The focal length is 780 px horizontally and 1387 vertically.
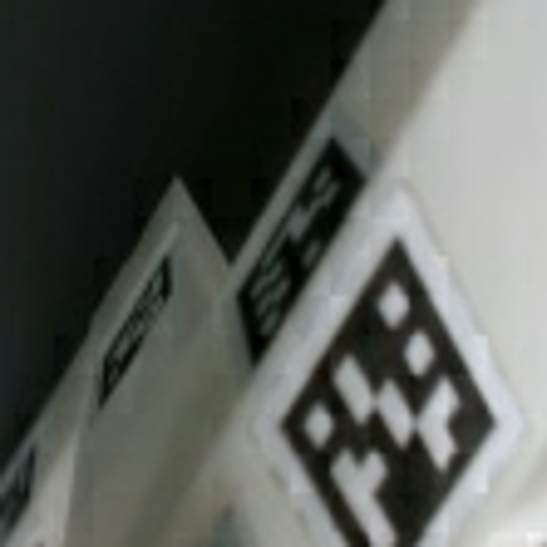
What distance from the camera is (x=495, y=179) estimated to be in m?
0.10

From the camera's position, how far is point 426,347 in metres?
0.10

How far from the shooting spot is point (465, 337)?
101 mm

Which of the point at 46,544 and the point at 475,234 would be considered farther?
the point at 46,544

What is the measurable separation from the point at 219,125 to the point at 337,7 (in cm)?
3.1

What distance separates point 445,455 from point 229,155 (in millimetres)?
93

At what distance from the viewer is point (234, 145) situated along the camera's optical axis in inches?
7.24

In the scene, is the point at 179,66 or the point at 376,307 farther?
the point at 179,66

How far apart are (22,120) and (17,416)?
4.1 cm

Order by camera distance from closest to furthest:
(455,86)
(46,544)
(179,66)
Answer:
1. (455,86)
2. (46,544)
3. (179,66)

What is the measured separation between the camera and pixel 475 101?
3.85 inches

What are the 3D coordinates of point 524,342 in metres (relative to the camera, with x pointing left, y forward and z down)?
(-0.032, 0.102, 0.005)

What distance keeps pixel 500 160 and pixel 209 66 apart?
94 mm

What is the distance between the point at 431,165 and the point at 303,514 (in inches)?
1.17

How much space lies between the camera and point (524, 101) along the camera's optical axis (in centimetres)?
9.8

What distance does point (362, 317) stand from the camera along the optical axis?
0.10m

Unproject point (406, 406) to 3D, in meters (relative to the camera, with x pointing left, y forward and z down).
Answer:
(-0.017, 0.101, 0.010)

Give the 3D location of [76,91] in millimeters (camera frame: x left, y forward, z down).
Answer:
(45, 178, -24)

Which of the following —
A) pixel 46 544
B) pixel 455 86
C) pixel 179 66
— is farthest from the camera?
pixel 179 66

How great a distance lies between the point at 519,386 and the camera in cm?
10.3

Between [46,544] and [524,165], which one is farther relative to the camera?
[46,544]

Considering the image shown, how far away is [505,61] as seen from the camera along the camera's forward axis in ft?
0.32

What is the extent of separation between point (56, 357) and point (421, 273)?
11.2 cm
